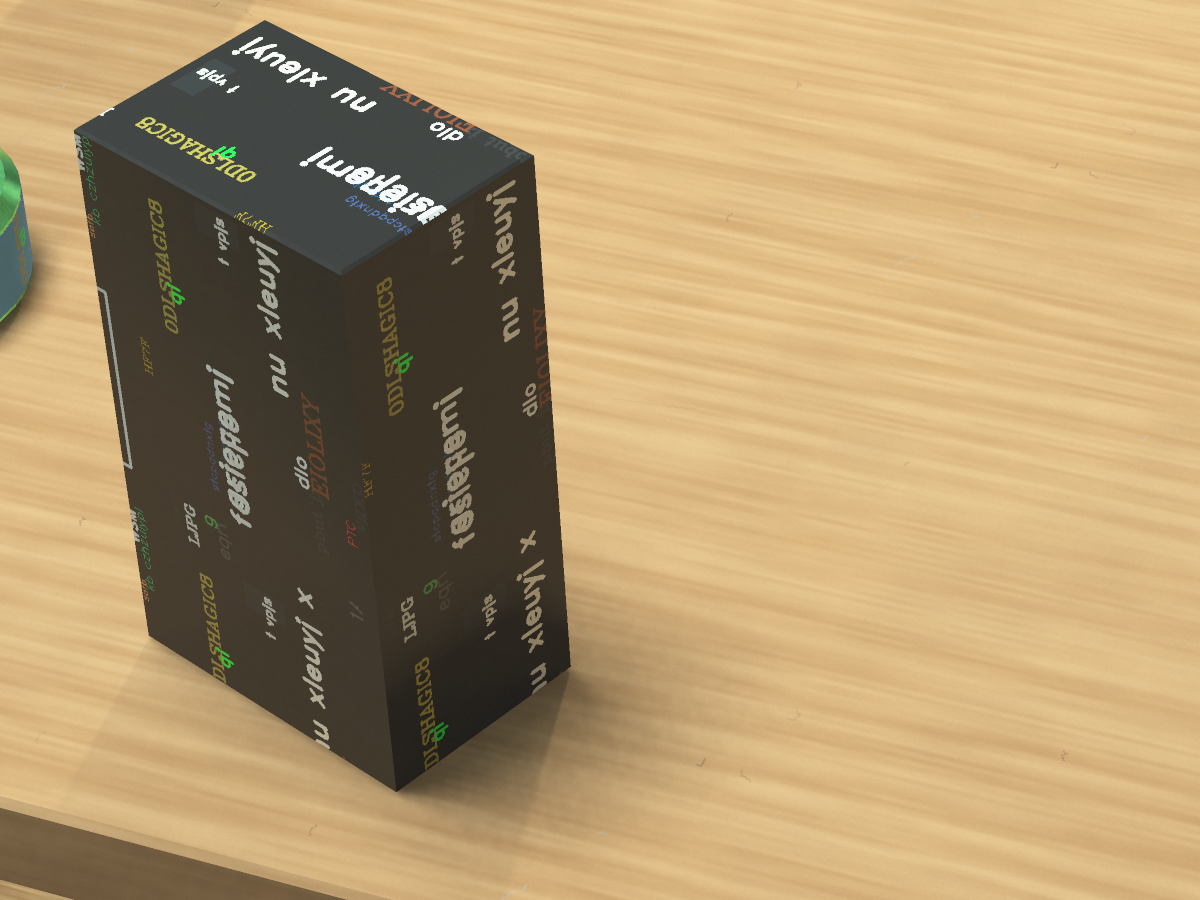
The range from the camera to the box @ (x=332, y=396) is 40.5 inches.
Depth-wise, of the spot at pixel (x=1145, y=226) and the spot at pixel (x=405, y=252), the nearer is the spot at pixel (x=405, y=252).
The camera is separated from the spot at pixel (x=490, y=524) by 42.6 inches.
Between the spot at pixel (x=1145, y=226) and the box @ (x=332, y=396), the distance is 13.1 inches.
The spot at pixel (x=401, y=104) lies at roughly 41.5 inches from the camera.
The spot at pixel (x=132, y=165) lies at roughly 41.1 inches from the camera.
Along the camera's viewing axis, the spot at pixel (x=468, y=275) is 40.8 inches out.
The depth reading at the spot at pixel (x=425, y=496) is 41.7 inches.
